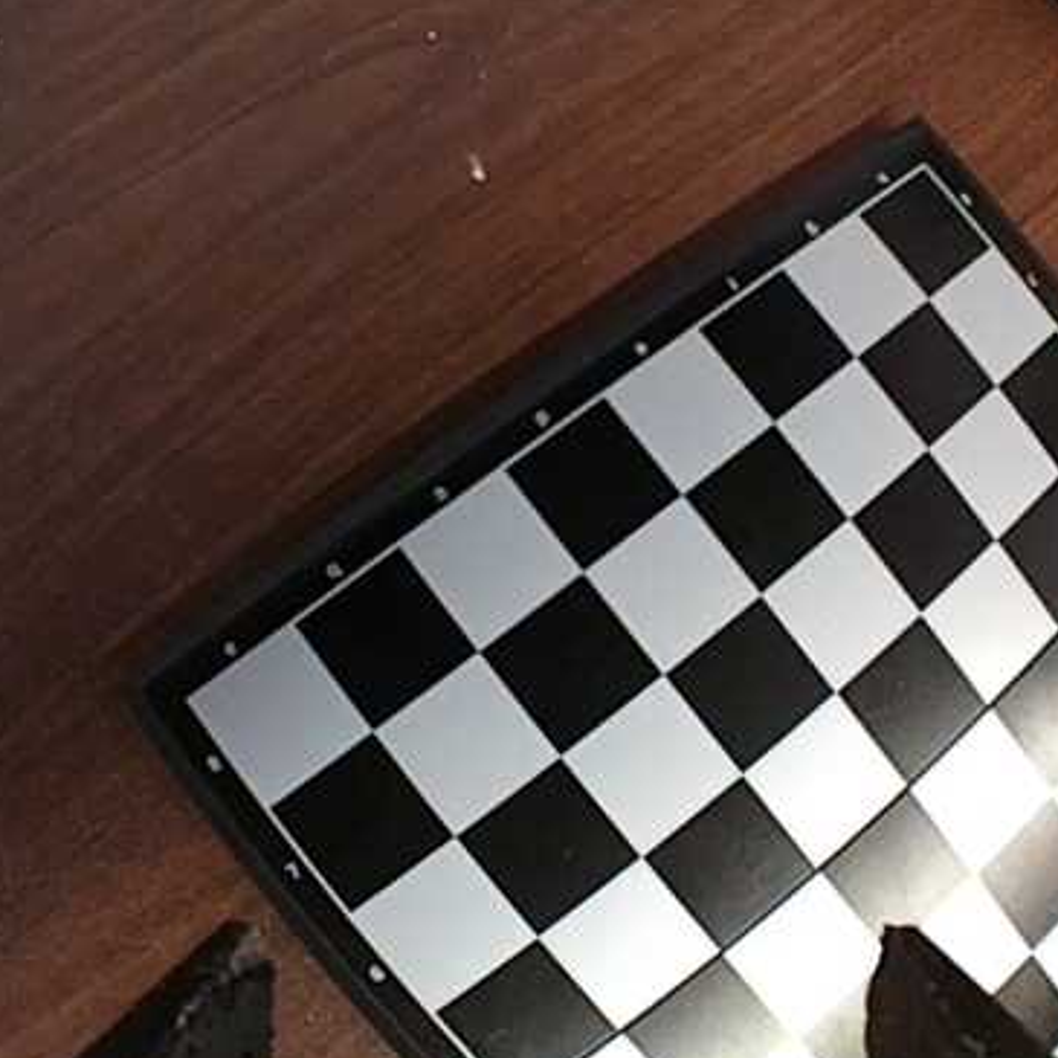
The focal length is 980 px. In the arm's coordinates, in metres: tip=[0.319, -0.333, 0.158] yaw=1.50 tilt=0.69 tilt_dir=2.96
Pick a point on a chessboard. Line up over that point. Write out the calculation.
Chessboard: at (821, 615)
Going straight down, the gripper lands at: (518, 848)
Gap right in the image: about 0.075 m
Gap up in the image: about 0.056 m
Image right, in the arm's axes = (cos(yaw), sin(yaw)) = (cos(1.50), sin(1.50)) = (0.071, 0.997)
Image up, in the arm's axes = (-sin(yaw), cos(yaw)) = (-0.997, 0.071)
Move = gap right * image right + gap up * image up = 0.075 * (0.071, 0.997) + 0.056 * (-0.997, 0.071) = (-0.051, 0.079) m
Goal = tip + move = (0.319, -0.333) + (-0.051, 0.079) = (0.268, -0.254) m
Length of the move = sqrt((-0.051)^2 + 0.079^2) = 0.094 m
Already lined up (within 0.02 m)? 0.094 >= 0.02, so no
